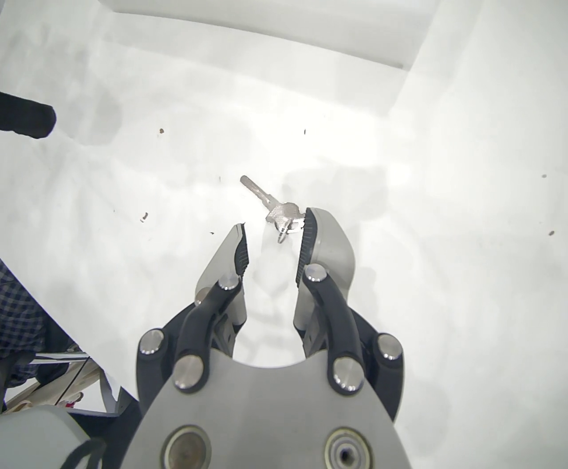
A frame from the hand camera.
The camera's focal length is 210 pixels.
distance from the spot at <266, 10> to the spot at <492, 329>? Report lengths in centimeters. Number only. 26.6
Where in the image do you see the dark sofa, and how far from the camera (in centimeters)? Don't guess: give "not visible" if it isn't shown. not visible
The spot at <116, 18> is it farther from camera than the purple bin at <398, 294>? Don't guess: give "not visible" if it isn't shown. not visible
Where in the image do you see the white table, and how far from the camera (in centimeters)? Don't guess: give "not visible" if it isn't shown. <444, 176>, 13.3cm
